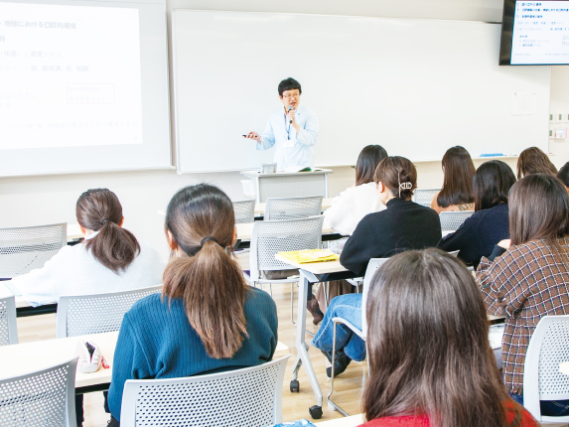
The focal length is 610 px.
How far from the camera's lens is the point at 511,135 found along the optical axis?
25.0ft

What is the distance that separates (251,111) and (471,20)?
304 centimetres

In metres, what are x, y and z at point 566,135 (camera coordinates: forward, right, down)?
(8.00, 3.73, -1.03)

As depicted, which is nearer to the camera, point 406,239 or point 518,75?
point 406,239

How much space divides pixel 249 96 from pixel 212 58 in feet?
1.83

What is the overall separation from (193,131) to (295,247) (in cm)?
265

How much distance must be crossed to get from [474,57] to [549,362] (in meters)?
6.00

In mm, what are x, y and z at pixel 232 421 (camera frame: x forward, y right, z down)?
(1553, -131, 530)

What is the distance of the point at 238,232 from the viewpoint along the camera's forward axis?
401cm

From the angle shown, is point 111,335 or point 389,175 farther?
point 389,175

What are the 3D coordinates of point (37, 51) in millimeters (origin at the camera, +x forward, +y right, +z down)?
(5555, -2242, -1473)

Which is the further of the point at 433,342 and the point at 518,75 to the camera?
the point at 518,75

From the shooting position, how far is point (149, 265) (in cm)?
251

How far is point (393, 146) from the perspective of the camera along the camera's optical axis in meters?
7.10

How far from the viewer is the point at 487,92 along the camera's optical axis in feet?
24.4

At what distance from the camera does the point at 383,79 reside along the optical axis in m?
6.93

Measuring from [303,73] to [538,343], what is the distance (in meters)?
5.06

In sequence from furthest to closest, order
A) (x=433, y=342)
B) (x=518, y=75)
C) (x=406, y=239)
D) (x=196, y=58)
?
(x=518, y=75) > (x=196, y=58) > (x=406, y=239) > (x=433, y=342)

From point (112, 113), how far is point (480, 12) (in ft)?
14.9

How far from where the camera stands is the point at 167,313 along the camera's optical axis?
156 centimetres

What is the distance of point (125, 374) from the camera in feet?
5.22

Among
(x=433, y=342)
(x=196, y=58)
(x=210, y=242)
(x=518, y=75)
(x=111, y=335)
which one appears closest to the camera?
(x=433, y=342)

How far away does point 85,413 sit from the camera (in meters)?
3.06
